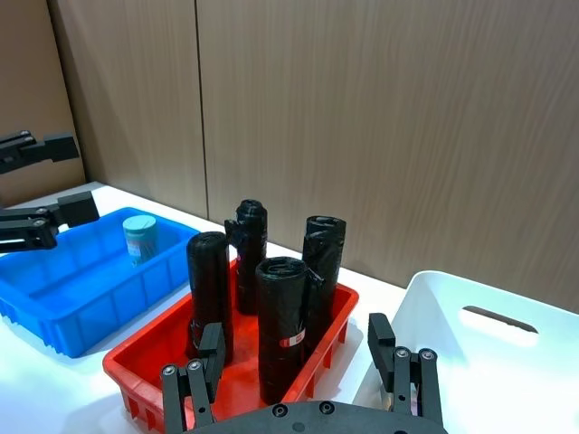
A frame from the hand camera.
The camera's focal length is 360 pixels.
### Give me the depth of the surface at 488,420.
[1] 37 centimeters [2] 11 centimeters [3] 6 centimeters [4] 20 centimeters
1

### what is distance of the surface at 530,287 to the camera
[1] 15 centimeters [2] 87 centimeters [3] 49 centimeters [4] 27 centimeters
3

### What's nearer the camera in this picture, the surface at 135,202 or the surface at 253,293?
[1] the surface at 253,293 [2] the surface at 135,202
1

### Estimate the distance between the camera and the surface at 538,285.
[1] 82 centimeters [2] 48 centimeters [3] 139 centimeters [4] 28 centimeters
2

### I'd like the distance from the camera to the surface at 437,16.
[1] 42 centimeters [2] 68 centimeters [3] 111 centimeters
1

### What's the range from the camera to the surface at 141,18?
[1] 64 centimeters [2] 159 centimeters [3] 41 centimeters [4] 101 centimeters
1

